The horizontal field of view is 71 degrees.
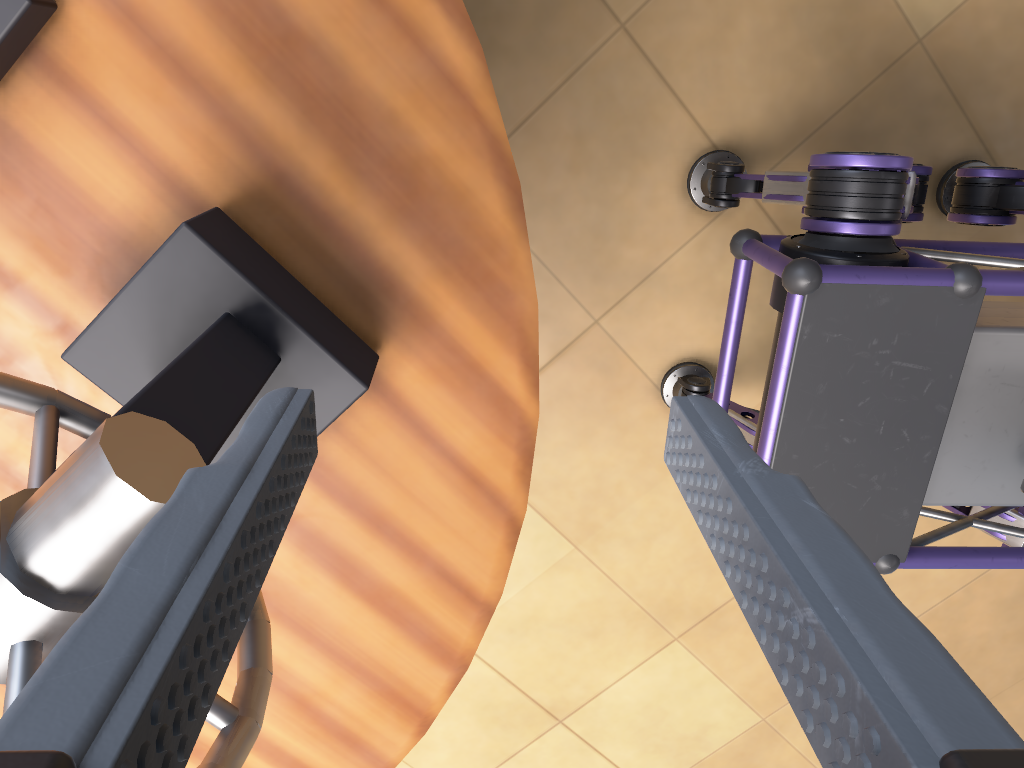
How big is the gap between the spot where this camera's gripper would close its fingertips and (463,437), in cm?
28.9

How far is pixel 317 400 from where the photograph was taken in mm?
381

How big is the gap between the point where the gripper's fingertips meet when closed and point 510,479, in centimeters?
30.5

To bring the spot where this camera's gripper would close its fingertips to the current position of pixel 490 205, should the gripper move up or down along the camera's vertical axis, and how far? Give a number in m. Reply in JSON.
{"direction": "up", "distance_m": 0.109}

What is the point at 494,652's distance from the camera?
4.873 feet

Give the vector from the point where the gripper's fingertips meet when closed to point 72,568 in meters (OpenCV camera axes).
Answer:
(-0.115, 0.040, 0.027)

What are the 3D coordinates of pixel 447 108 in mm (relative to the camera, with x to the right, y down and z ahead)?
(-34, -145, 381)

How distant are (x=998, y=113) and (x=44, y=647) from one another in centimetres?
137.8

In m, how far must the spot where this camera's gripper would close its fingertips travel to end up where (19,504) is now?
0.146

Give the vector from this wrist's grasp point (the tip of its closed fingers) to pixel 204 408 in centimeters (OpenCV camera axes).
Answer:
(-11.9, 0.0, 12.1)

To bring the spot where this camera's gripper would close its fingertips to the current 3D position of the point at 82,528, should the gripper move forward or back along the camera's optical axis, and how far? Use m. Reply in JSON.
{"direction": "forward", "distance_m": 0.023}

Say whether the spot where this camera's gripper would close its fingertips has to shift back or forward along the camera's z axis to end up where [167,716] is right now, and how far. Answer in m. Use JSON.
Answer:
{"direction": "back", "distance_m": 0.083}

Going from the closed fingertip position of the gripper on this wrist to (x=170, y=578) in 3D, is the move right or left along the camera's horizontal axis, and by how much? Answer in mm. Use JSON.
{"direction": "left", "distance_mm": 42}

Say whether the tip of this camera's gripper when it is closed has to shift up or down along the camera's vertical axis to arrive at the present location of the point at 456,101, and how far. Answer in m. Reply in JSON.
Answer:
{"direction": "up", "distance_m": 0.158}

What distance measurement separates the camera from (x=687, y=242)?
1181mm

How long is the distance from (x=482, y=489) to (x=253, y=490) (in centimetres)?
35.4

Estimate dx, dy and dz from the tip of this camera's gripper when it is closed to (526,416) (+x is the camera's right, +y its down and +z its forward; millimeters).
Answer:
(13, 11, 288)

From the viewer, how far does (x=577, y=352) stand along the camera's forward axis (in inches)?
48.99

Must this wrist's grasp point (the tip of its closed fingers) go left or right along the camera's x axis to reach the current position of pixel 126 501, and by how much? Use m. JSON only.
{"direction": "left", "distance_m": 0.096}

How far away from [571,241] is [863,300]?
0.587 metres
